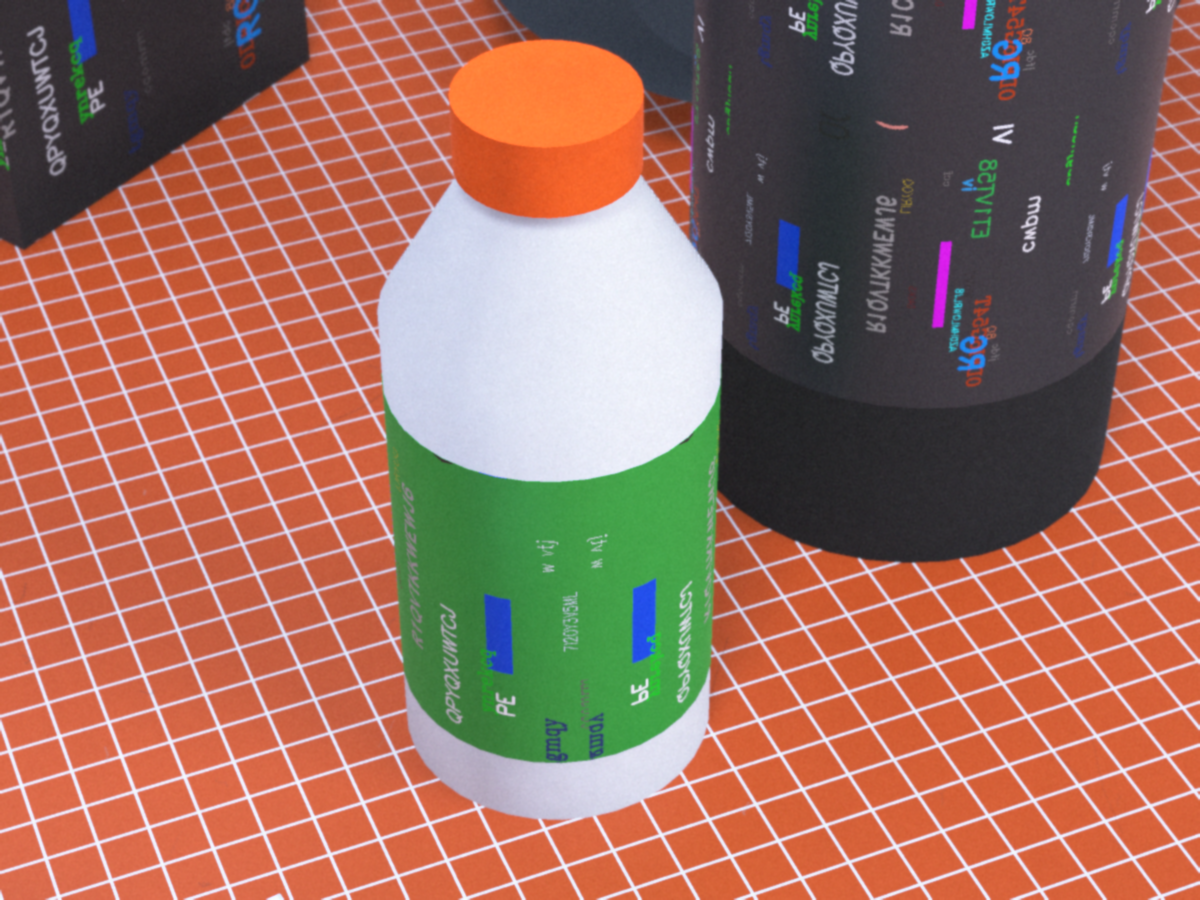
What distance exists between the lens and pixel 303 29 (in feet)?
2.147

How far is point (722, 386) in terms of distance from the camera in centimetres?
52.1

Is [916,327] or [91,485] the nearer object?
[916,327]

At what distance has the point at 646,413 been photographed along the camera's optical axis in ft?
1.365

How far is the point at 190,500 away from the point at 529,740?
113 mm

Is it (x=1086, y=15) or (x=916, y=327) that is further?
(x=916, y=327)

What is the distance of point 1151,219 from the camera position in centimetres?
61.0

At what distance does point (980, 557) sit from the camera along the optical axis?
1.718ft

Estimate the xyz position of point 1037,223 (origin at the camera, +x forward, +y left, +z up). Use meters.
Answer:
(0.473, -0.078, 0.041)

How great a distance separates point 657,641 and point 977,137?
0.103m

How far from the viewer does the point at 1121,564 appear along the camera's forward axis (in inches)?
20.55

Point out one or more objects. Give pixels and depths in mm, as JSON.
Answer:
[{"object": "bottle", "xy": [552, 448], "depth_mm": 415}]

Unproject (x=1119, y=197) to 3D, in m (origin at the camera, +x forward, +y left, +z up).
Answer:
(0.484, -0.095, 0.046)

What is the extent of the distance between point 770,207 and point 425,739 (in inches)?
4.54

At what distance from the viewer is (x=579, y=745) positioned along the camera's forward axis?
0.460 m

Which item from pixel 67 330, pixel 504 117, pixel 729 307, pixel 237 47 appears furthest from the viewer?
pixel 237 47

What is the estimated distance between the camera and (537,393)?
0.410 m

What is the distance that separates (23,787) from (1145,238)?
0.284 meters
